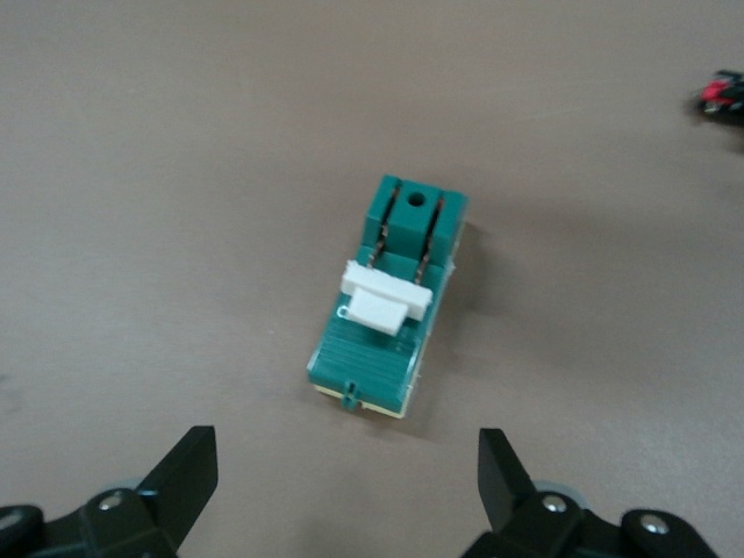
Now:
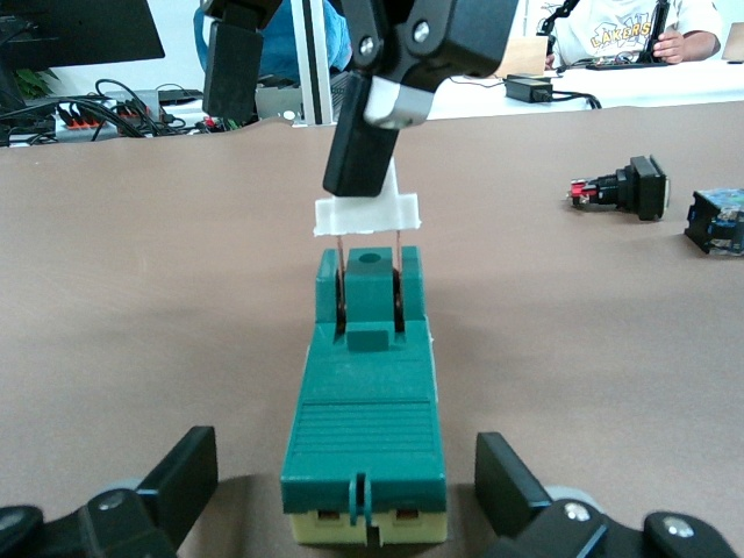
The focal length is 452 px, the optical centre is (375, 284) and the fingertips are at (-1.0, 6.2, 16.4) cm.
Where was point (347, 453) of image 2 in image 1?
[348, 366]
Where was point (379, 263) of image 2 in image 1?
[420, 208]
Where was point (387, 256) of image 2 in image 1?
[431, 202]
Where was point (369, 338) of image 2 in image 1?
[394, 271]
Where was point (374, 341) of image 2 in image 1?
[397, 275]
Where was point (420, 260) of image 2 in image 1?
[457, 216]
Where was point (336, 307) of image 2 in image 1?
[378, 235]
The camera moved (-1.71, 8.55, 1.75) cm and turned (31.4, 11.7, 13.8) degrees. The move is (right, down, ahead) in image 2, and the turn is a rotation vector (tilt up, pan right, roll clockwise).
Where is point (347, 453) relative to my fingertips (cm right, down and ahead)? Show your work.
In image 1: (348, 366)
Lens distortion: small
Without the rotation = (348, 366) rotated by (-31.4, -11.7, -13.8) degrees = (293, 715)
Parallax in y = 715 − 453 = 262 px
Pixels from centre = 715 − 284 = 431 px
Depth = (focal length × move down − pixels from centre × move ahead) ÷ parallax = (452 × 8.55 − 431 × 1.75) ÷ 262 = (3864.6 − 754.25) ÷ 262 = 3110.35 ÷ 262 = 11.9 cm
Right of the camera = (x − centre x) × depth ÷ focal length = (347 − 375) × 11.9 ÷ 452 = -0.7 cm
Down from the camera = (y − centre y) × depth ÷ focal length = (453 − 284) × 11.9 ÷ 452 = 4.4 cm
Offset = (right, down, depth) − fingertips = (-0.7, 4.4, 11.9) − (-1.0, 6.2, 16.4) = (0.3, -1.8, -4.5) cm
Between the fingers? no
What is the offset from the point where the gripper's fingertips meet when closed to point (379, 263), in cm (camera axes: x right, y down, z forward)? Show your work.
In image 1: (420, 208)
Lens distortion: small
Without the rotation = (420, 208) rotated by (-31.4, -11.7, -13.8) degrees = (337, 466)
Parallax in y = 466 − 263 = 203 px
Pixels from centre = 466 − 284 = 182 px
Depth = (focal length × move down − pixels from centre × move ahead) ÷ parallax = (452 × 8.55 − 182 × 1.75) ÷ 203 = (3864.6 − 318.5) ÷ 203 = 3546.1 ÷ 203 = 17.5 cm
Right of the camera = (x − centre x) × depth ÷ focal length = (379 − 375) × 17.5 ÷ 452 = 0.2 cm
Down from the camera = (y − centre y) × depth ÷ focal length = (263 − 284) × 17.5 ÷ 452 = -0.8 cm
Offset = (right, down, depth) − fingertips = (0.2, -0.8, 17.5) − (-1.0, 6.2, 16.4) = (1.2, -7.0, 1.1) cm
Between the fingers? no
